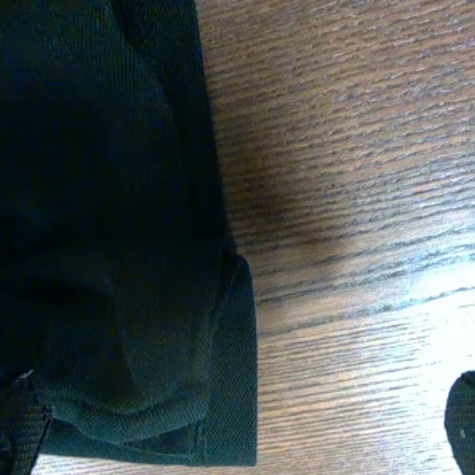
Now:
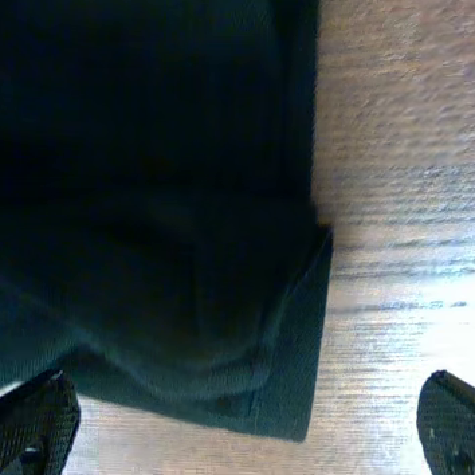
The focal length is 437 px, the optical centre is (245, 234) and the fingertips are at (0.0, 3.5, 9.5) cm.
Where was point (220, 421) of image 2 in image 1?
[169, 459]
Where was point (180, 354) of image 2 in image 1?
[112, 401]
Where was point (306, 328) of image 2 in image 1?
[239, 353]
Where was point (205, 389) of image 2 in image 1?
[145, 430]
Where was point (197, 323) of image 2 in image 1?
[127, 367]
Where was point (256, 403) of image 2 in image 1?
[202, 434]
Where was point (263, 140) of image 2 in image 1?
[172, 184]
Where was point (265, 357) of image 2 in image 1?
[200, 388]
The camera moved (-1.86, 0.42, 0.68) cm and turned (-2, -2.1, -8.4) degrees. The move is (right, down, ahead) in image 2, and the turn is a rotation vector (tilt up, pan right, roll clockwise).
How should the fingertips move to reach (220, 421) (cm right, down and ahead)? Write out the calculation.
Same point in image 1: (169, 459)
Lens distortion: small
Corrected for the turn = (169, 459) rotated by (2, 2.1, 8.4) degrees = (156, 427)
Parallax in x = 156 - 220 = -64 px
Pixels from centre = 156 - 245 = -89 px
Depth = (focal length · move right - pixels from centre · move ahead) / parallax = (437 · (-1.86) - (-89) · 0.68) / (-64) = (-812.82 - (-60.52)) / (-64) = -752.3 / (-64) = 11.8 cm
Right of the camera = (x - centre x) · depth / focal length = (220 - 245) · 11.8 / 437 = -0.7 cm
Down from the camera = (y - centre y) · depth / focal length = (421 - 234) · 11.8 / 437 = 5.0 cm
Offset = (right, down, depth) - fingertips = (-0.7, 5.0, 11.8) - (0.0, 3.5, 9.5) = (-0.7, 1.5, 2.3) cm
Between the fingers? no
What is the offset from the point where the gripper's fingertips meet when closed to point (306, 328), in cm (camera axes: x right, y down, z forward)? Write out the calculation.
Same point in image 1: (239, 353)
Lens distortion: small
Corrected for the turn = (239, 353) rotated by (2, 2.1, 8.4) degrees = (239, 336)
Parallax in x = 239 - 306 = -67 px
Pixels from centre = 239 - 245 = -6 px
Depth = (focal length · move right - pixels from centre · move ahead) / parallax = (437 · (-1.86) - (-6) · 0.68) / (-67) = (-812.82 - (-4.08)) / (-67) = -808.74 / (-67) = 12.1 cm
Right of the camera = (x - centre x) · depth / focal length = (306 - 245) · 12.1 / 437 = 1.7 cm
Down from the camera = (y - centre y) · depth / focal length = (328 - 234) · 12.1 / 437 = 2.6 cm
Offset = (right, down, depth) - fingertips = (1.7, 2.6, 12.1) - (0.0, 3.5, 9.5) = (1.7, -0.9, 2.6) cm
Between the fingers? no
